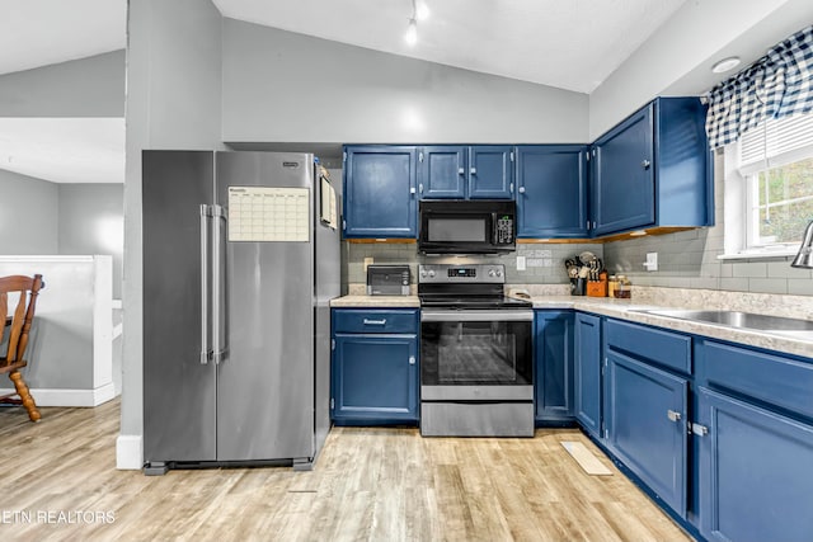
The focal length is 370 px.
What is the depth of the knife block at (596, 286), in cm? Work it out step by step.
Opposite edges: (601, 272), (601, 297)
Real size ≈ 20.0 cm
Apparent size = 297 − 272 = 25 px
Distance = focal length × real size ÷ apparent size = 370 × 20.0 ÷ 25 = 296.0 cm
